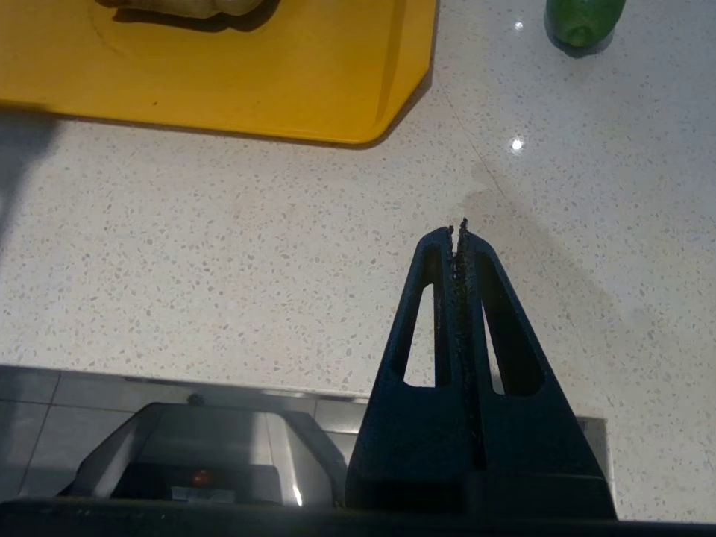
i need the depth for the spot at pixel (x=185, y=216)
(Unit: centimeters)
36.5
Let me know the depth of the spot at pixel (x=228, y=71). (Unit: centimeters)
41.2
Judging from the image, how far is the spot at pixel (x=185, y=216) from the spot at pixel (x=228, y=71) in centimeters?
13.6
